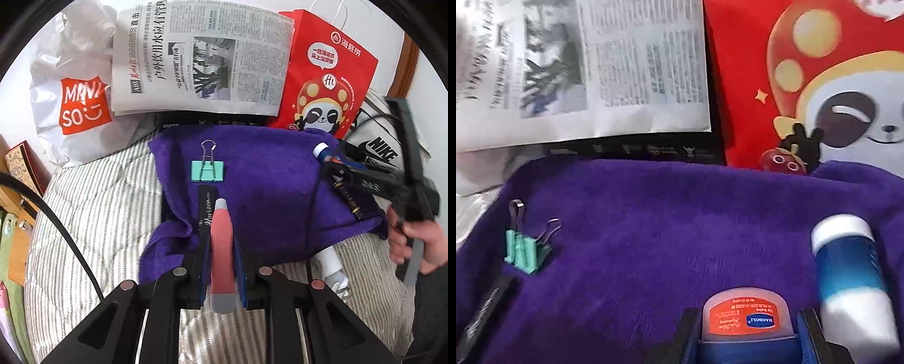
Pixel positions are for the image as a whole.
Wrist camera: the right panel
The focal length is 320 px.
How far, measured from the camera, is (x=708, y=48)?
0.615 ft

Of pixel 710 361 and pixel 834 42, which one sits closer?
pixel 710 361

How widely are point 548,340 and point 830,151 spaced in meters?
0.221

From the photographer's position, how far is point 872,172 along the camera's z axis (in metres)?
0.169

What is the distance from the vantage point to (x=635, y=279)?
0.197 m

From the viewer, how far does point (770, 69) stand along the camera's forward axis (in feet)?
0.586

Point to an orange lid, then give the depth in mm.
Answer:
(746,325), 98 mm

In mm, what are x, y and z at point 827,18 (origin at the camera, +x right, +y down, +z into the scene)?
(73, -93, 145)

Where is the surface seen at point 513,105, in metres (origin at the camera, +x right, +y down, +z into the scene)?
(-0.139, -0.067, 0.232)

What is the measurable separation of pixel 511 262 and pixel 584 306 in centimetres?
9.1

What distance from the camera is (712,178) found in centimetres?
21.2

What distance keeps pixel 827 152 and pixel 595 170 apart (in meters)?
0.175

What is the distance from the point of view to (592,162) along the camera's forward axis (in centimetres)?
25.6

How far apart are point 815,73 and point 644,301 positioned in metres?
0.170

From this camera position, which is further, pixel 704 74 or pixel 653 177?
pixel 653 177

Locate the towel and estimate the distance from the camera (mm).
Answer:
(650, 247), 214 mm

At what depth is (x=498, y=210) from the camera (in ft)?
0.835

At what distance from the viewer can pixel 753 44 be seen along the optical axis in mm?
174

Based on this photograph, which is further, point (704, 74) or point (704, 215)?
point (704, 215)
